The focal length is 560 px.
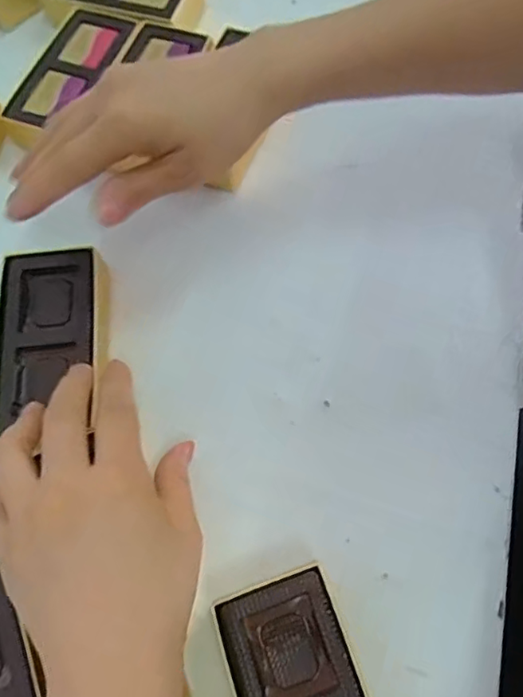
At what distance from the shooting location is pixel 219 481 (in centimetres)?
31.2

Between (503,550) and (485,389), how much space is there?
8.8cm

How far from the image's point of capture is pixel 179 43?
40.3 centimetres

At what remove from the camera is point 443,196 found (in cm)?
38.2

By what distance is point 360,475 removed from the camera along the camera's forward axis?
1.021ft

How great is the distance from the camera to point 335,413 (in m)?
0.33

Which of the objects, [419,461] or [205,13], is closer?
[419,461]

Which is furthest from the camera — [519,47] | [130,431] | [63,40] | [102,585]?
[63,40]

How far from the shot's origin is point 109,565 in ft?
0.77

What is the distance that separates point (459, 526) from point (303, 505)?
0.09 metres

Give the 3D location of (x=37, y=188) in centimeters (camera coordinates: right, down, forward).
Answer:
(-11.4, -8.2, 29.1)

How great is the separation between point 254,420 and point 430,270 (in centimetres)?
15.2

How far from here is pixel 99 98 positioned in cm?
27.8

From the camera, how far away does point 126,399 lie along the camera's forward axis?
0.920ft

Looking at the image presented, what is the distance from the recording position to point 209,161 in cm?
28.8

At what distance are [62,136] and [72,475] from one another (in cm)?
16.7

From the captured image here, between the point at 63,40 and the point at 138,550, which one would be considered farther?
the point at 63,40

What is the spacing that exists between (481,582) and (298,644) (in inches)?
3.99

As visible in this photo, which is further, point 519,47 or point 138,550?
point 519,47

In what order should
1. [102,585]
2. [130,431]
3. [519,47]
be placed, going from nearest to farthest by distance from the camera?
[102,585] → [130,431] → [519,47]

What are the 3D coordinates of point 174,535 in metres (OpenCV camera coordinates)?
(-0.038, 0.082, 0.249)

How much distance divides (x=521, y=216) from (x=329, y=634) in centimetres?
28.5

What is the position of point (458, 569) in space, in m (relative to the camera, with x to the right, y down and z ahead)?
(0.104, 0.117, 0.289)
